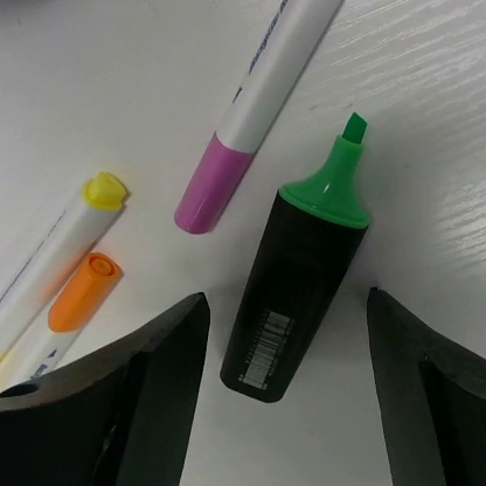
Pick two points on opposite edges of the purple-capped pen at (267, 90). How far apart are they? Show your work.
Physical span ≈ 1.2 cm
Endpoints: (244, 77), (285, 100)
Apparent span = √((285 - 244)² + (100 - 77)²) = 47 px
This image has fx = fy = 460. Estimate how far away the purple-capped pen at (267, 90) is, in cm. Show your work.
Distance from the camera = focal length × physical span / apparent span = 460 × 1.2 / 47 = 11.7 cm
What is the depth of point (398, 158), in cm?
13.2
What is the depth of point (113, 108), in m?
0.136
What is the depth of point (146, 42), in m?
0.128
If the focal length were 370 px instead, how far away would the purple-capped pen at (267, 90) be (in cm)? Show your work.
Distance from the camera = focal length × physical span / apparent span = 370 × 1.2 / 47 = 9.4 cm
